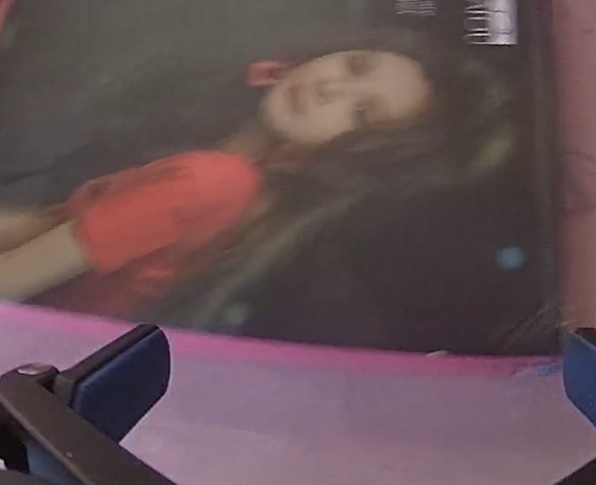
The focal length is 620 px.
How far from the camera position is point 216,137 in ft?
0.830

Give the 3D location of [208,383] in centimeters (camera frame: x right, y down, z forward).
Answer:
(-3.8, 5.8, 25.2)

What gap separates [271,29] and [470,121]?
0.098 metres

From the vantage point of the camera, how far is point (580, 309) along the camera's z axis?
233mm

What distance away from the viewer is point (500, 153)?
0.746 feet

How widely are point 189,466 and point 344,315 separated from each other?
93mm

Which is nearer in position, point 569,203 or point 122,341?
point 122,341

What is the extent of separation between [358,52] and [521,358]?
14.1 centimetres

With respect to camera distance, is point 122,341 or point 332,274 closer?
point 122,341

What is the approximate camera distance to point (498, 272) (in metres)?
0.213

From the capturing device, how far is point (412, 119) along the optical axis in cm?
24.0

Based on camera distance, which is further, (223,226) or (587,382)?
(223,226)

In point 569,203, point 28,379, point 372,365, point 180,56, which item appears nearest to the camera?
point 28,379

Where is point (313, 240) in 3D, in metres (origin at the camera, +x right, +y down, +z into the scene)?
(0.006, -0.001, 0.230)

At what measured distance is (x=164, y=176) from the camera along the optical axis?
25.1 cm

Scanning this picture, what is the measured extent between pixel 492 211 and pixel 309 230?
0.068 meters

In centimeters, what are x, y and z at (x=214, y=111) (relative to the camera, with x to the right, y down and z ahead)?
(-3.6, -5.5, 25.7)

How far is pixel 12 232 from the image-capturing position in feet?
0.838

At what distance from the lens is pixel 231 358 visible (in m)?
0.253

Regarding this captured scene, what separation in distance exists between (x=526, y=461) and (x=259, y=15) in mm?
221

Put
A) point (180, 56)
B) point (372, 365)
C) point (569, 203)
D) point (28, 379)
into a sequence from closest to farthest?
point (28, 379) < point (372, 365) < point (569, 203) < point (180, 56)

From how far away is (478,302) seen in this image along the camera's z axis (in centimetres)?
21.1

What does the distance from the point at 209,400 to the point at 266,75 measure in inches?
5.40
